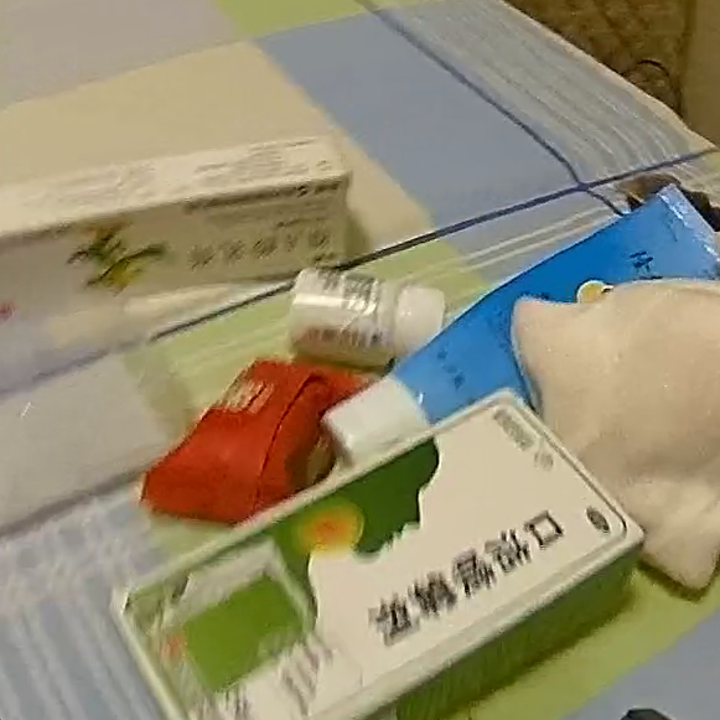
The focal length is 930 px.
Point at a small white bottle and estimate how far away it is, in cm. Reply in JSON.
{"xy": [352, 319], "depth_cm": 27.4}
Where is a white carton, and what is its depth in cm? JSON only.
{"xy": [139, 229], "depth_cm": 28.5}
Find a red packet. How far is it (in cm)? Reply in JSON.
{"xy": [257, 447], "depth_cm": 24.3}
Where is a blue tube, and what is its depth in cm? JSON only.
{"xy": [470, 363], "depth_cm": 24.5}
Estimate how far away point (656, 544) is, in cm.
22.7
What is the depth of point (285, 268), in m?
0.31
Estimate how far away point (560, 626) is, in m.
0.22
